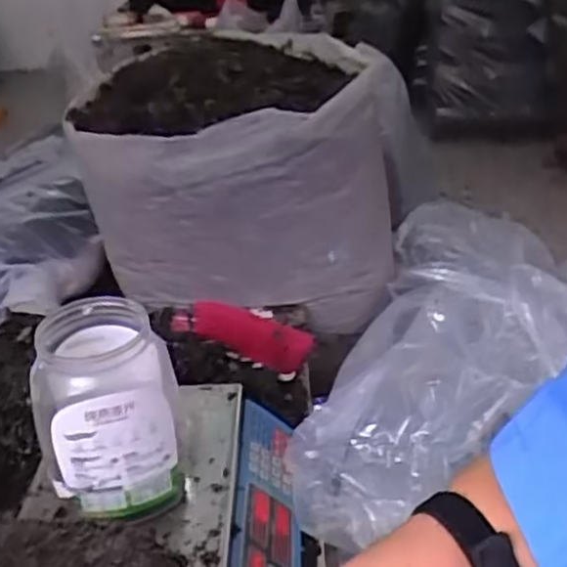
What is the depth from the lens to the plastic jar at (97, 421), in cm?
72.7
